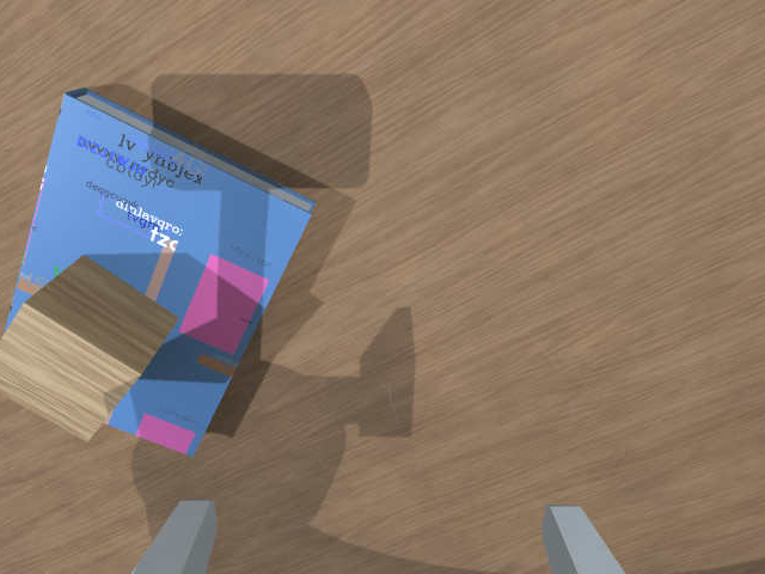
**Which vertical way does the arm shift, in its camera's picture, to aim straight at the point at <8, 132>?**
Up, in its own frame.

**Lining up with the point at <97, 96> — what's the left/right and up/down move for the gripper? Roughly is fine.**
Move 13cm to the left and 5cm up.

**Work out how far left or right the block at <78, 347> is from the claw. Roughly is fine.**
13cm to the left, roughly.

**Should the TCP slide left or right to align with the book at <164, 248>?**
It's left for the book at <164, 248>.

